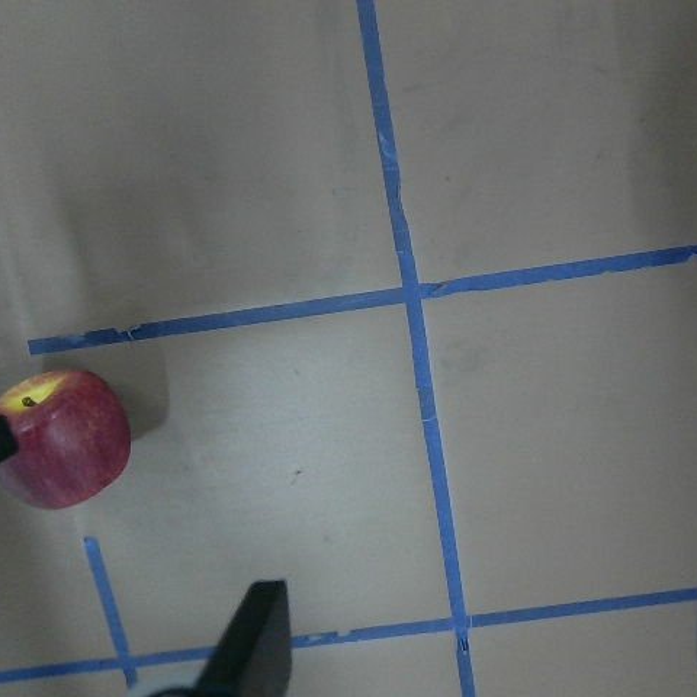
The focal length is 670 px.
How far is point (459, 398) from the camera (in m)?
0.43
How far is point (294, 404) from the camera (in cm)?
43.6
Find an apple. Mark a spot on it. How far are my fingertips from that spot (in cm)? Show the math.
Where the fingertips would meet: at (490, 593), depth ≈ 16.0 cm
Apple: at (67, 420), depth ≈ 37.6 cm
Forward = object depth - fingertip depth = 37.6 - 16.0 = 21.6 cm
Right of the fingertips ≈ -21.9 cm
Down from the fingertips ≈ -1.9 cm
Total distance = sqrt(forward^2 + right^2 + down^2) = sqrt(21.6^2 + (-21.9)^2 + (-1.9)^2) = 30.8 cm
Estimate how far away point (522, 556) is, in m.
0.46
